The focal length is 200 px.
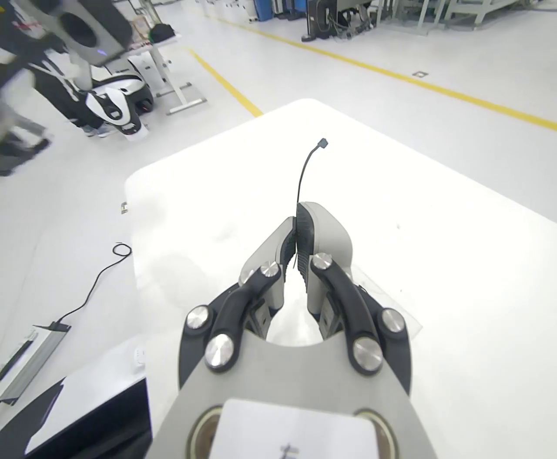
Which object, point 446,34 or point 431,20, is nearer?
point 446,34

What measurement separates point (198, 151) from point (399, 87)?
2.231 m

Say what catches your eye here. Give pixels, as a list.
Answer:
- thin black zip tie [304, 167]

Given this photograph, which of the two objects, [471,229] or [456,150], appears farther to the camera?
[456,150]

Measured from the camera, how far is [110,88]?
5.996 ft

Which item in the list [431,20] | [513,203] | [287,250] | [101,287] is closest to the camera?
[287,250]

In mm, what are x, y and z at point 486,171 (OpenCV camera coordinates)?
(1213, -271, 1229)

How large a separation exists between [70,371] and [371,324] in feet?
4.746

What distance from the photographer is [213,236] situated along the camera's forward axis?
0.358 m

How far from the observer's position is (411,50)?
2.390 m

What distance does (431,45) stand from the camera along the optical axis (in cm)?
236.8

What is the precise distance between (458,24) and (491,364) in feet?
13.519

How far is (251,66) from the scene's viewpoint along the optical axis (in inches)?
112.05

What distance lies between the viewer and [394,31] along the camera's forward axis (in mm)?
2849

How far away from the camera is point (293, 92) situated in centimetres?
221.7

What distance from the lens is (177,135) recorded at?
6.515ft

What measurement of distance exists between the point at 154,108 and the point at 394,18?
12.761 ft

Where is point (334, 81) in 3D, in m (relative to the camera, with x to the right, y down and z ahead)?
(0.458, -1.544, 2.237)
